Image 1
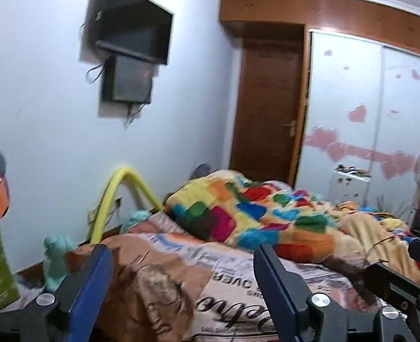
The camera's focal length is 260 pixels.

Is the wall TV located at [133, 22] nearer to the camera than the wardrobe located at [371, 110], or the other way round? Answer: the wall TV
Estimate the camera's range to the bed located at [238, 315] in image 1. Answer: 0.59m
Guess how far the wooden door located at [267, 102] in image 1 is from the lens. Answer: 3.21m
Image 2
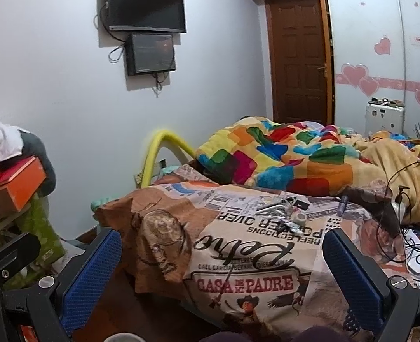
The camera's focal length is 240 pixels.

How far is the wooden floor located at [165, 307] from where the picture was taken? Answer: 0.94m
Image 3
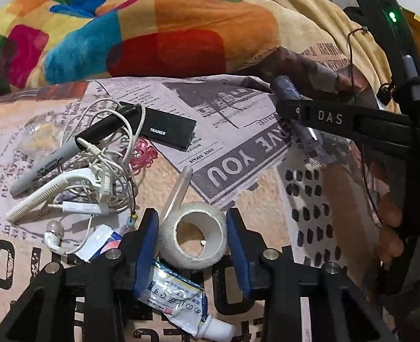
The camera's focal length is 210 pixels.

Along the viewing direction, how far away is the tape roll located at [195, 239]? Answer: 0.14m
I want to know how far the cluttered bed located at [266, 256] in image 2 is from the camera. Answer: 0.55m
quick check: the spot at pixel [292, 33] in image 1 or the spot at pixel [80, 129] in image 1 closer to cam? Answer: the spot at pixel [80, 129] in image 1
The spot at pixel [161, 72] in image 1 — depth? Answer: 1.87m
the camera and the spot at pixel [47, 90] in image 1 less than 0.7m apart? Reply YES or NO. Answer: NO
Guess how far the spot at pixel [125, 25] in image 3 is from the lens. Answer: 0.23m
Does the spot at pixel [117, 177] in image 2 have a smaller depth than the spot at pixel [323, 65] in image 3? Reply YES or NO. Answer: NO
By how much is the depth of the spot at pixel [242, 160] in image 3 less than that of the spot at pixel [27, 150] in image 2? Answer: 0.56m
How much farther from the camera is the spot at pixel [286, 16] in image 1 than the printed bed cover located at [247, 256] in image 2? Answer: 1.74m
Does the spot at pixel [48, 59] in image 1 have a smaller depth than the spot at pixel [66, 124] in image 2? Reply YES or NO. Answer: YES
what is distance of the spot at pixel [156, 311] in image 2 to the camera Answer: 0.92m
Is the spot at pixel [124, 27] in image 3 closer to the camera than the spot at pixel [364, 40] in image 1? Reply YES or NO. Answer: YES
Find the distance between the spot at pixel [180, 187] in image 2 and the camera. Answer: 0.94m
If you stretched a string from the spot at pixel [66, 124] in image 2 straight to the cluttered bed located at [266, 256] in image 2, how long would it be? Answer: 1.22m
